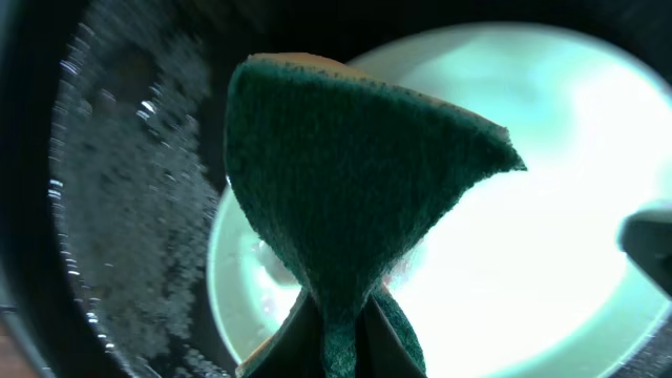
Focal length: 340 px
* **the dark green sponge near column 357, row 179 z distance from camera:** 7 centimeters.
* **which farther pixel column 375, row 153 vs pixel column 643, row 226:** Pixel column 643, row 226.
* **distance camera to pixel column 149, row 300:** 15 centimeters.
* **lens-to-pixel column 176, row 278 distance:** 15 centimeters.
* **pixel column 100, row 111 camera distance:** 12 centimeters.
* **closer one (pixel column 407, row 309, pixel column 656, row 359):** Pixel column 407, row 309.
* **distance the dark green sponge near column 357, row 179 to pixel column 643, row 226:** 14 centimeters.
